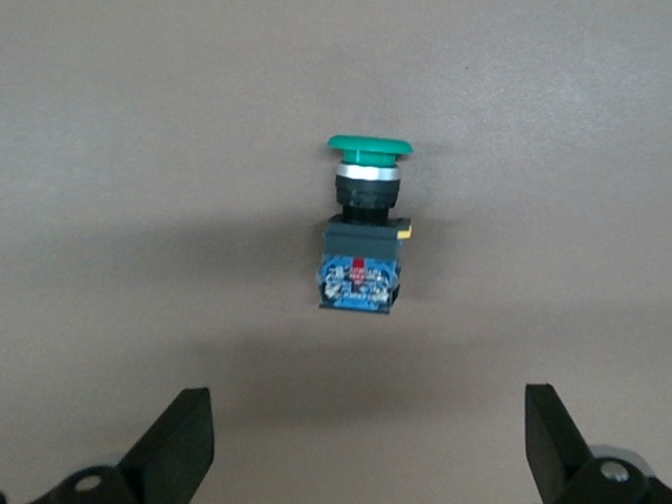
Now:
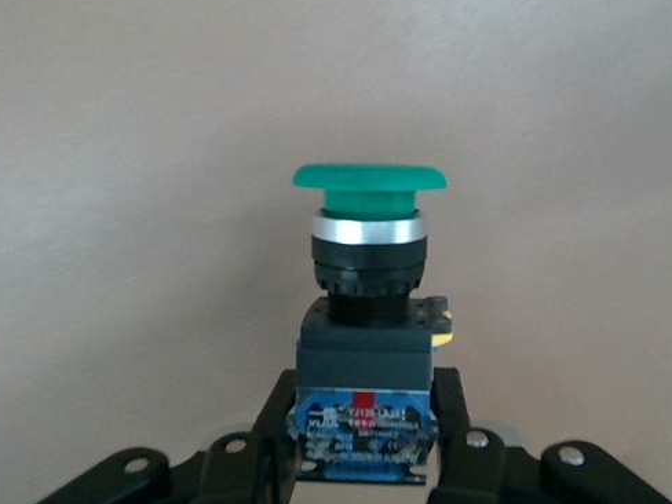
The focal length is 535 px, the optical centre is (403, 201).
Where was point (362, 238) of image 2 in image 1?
moved
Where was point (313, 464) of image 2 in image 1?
moved
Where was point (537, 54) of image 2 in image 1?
[289, 144]
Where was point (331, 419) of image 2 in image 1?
moved
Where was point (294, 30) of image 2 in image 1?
[56, 31]
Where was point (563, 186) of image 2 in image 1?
[276, 291]
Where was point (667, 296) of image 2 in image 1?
[356, 458]
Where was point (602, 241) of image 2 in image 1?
[301, 368]
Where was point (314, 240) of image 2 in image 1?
moved
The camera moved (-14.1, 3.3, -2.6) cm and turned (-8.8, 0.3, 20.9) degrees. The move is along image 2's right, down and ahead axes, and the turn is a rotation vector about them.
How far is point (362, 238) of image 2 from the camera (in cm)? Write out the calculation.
Same point in image 1: it moved, so can't triangulate
Depth by eye ~ 13.0 cm
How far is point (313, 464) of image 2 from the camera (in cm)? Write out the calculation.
Same point in image 1: it moved, so can't triangulate
Depth by eye ~ 13.2 cm
